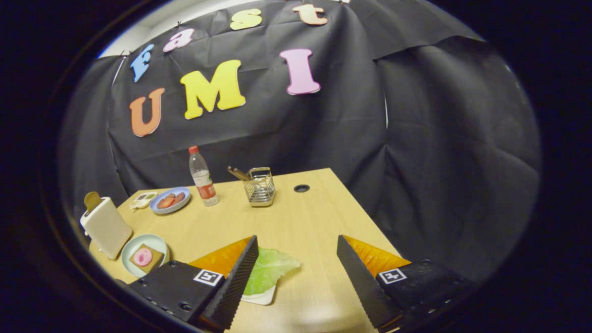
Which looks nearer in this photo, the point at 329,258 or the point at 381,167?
the point at 329,258

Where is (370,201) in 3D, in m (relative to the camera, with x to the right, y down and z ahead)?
(0.464, 0.256, 0.928)

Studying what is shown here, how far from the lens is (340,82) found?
28.53 inches

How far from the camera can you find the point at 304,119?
797 mm

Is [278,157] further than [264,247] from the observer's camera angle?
Yes

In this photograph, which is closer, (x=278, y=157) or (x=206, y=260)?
(x=206, y=260)

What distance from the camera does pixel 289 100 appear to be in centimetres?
75.2

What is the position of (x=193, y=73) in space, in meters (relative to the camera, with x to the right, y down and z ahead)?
(-0.579, -0.596, 0.614)

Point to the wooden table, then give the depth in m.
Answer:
(303, 217), 0.400 m

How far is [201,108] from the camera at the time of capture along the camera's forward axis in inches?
28.00

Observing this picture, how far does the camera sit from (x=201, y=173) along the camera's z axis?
47.3 centimetres

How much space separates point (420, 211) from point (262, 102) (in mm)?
990

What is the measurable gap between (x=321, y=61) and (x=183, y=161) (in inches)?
38.82

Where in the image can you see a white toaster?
[106,227]

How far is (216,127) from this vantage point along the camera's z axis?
75.3 centimetres

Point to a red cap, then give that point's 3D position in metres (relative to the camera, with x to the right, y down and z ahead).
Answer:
(193,150), at (-0.331, -0.058, 0.450)

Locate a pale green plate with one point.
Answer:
[131, 247]

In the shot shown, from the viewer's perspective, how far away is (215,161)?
31.55 inches

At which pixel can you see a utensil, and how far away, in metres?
[260, 187], 0.490 metres

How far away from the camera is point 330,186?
53.6 cm

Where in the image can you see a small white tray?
(260, 297)

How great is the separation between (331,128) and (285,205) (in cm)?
55.4

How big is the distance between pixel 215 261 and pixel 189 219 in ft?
1.532
